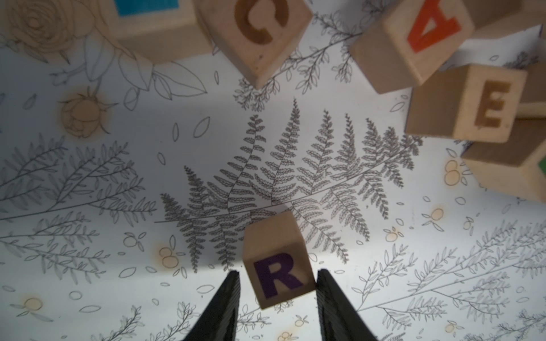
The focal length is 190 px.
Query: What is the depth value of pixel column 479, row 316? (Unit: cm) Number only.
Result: 15.4
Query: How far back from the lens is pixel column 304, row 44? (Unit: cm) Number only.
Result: 9.9
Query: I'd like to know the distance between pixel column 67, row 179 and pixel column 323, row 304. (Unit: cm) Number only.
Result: 13.5
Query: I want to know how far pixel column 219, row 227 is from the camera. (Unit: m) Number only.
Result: 0.114
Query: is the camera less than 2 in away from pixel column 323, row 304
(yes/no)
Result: no
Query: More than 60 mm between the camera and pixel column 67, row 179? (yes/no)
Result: yes
